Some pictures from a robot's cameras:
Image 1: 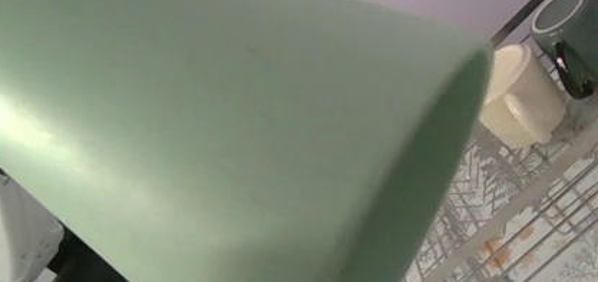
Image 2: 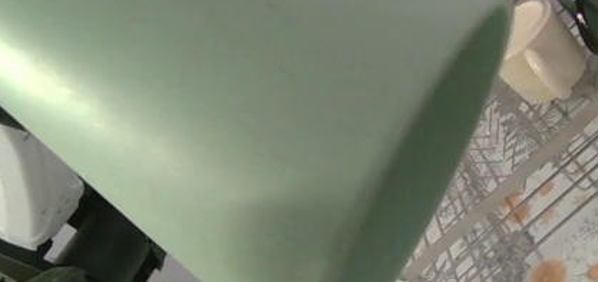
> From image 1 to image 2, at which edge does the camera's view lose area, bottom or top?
Top.
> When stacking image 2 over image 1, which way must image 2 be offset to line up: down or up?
Down.
